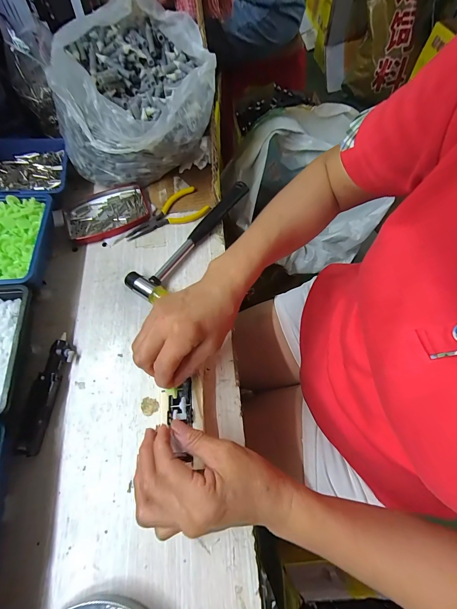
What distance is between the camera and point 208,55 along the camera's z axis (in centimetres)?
36.6

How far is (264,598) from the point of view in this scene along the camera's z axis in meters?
0.238

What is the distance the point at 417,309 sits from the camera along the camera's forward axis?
207 millimetres

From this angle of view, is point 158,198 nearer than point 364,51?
Yes

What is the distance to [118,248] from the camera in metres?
0.408

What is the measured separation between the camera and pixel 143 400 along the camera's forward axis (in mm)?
310

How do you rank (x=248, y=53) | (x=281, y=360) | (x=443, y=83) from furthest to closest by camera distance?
(x=248, y=53) → (x=281, y=360) → (x=443, y=83)

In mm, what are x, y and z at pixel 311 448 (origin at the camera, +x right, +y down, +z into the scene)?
(112, 194, 376)

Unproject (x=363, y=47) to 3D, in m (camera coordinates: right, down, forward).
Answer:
(0.734, -1.394, 1.519)

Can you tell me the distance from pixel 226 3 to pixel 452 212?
1.517 ft

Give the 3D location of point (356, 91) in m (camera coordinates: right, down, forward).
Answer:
(0.699, -1.163, 1.528)

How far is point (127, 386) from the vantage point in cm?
32.0

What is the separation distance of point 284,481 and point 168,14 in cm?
57.0

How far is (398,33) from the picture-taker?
1.306 meters

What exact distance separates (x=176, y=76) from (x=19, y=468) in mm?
536

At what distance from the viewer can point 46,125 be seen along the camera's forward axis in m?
0.467

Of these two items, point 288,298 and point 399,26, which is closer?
point 288,298

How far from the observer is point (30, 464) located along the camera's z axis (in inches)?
11.31

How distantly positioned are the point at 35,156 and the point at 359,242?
0.635 meters

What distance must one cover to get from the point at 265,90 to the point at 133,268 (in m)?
1.067

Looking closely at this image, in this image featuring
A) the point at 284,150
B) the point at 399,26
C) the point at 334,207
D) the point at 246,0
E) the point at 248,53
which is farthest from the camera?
the point at 399,26

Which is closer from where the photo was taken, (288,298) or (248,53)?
(288,298)

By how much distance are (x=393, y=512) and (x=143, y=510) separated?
20.9 cm
